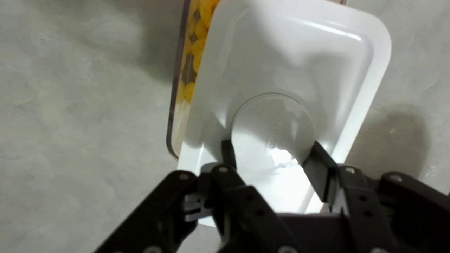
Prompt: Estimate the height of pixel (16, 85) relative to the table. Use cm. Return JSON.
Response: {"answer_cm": 0.0}

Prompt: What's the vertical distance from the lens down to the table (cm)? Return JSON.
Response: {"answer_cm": 33.1}

